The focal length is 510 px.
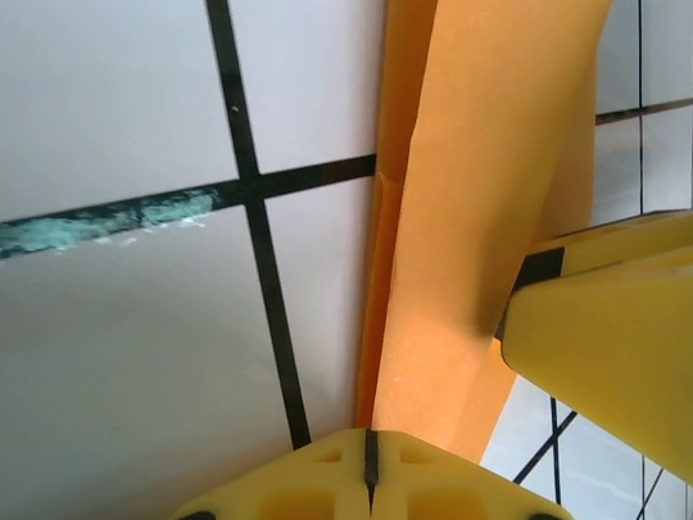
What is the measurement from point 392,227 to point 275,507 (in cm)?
5.2

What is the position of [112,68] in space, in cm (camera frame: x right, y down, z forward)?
(-2.9, -2.4, 6.4)

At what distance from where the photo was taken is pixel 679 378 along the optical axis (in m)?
0.073

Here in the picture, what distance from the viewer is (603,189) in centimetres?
18.7

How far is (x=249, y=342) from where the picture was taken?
0.080 metres

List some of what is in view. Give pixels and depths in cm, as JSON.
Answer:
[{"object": "paper", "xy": [496, 153], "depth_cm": 10.2}]

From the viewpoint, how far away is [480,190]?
0.101 m

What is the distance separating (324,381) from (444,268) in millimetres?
32

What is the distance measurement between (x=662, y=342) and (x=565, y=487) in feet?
0.416

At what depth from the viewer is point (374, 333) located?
3.85 inches

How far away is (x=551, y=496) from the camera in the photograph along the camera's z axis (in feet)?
0.554

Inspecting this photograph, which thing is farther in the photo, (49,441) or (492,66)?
(492,66)

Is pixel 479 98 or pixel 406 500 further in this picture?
pixel 479 98

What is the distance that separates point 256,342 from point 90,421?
0.026m

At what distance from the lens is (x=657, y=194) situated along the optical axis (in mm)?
238

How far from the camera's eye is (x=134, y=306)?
67mm

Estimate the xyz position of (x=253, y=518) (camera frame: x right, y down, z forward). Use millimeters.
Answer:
(-12, 33, 65)

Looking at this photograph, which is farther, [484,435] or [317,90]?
[484,435]
